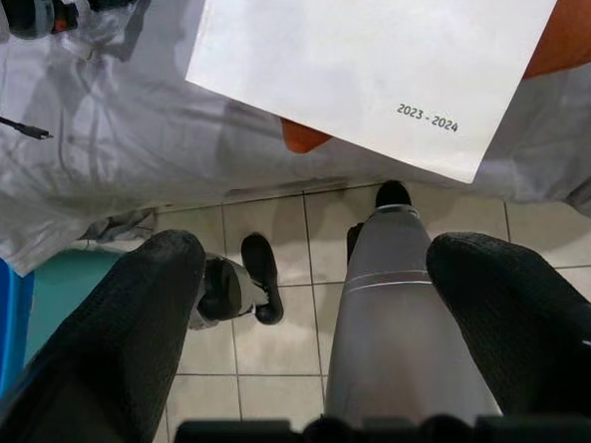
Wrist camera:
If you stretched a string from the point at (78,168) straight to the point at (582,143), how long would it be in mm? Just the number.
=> 521
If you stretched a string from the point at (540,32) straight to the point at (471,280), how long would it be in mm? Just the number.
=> 194
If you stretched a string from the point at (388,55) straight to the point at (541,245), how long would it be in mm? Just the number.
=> 605
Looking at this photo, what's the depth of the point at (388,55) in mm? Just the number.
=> 230
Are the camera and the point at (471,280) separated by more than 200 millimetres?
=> nope
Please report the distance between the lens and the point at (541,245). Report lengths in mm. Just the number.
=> 691
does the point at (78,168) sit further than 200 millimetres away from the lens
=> yep
